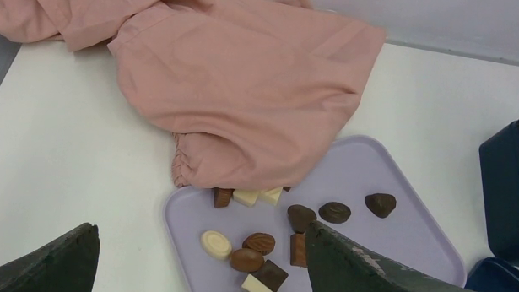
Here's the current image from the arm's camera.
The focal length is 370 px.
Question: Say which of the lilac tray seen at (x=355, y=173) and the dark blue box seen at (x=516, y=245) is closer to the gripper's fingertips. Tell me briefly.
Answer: Go with the lilac tray.

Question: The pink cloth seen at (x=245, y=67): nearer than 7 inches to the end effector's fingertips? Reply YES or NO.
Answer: NO

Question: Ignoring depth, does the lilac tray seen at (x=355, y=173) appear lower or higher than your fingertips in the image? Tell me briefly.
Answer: The lilac tray seen at (x=355, y=173) is higher in the image.

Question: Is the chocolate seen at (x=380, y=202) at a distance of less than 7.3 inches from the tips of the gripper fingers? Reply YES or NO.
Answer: NO

